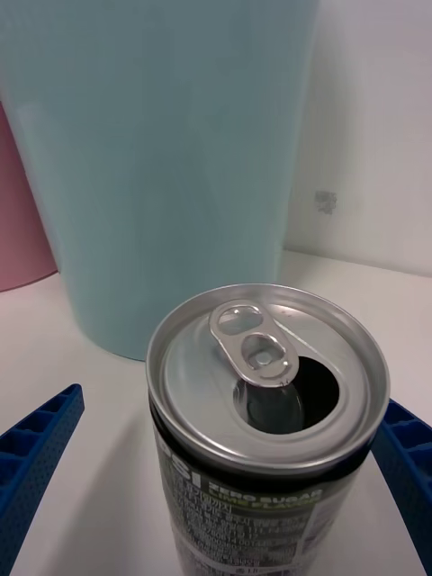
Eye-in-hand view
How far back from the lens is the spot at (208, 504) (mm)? Roughly 71 mm
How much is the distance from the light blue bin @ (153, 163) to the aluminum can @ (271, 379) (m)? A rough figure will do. Roughly 0.10 m
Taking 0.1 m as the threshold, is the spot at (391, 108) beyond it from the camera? Yes
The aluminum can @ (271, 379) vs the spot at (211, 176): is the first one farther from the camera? No
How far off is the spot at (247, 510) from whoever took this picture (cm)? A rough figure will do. Roughly 7 cm
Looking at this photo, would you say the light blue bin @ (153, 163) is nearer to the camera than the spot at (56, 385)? Yes
